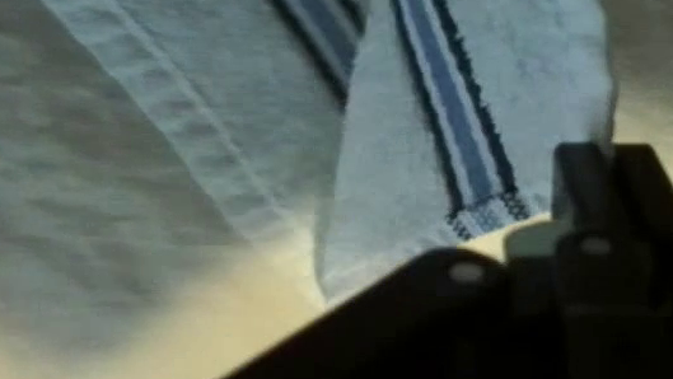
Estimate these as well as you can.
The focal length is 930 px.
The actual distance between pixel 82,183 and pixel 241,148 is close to 3.9 centimetres.
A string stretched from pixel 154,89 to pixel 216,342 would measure 8.0 centimetres.
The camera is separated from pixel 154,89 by 22.8 centimetres.
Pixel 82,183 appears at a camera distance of 24.0 centimetres.
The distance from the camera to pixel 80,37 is 22.0 centimetres.
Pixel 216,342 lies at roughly 27.1 centimetres from the camera.
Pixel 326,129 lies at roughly 23.7 centimetres from the camera.
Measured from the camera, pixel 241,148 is 23.8 centimetres away.
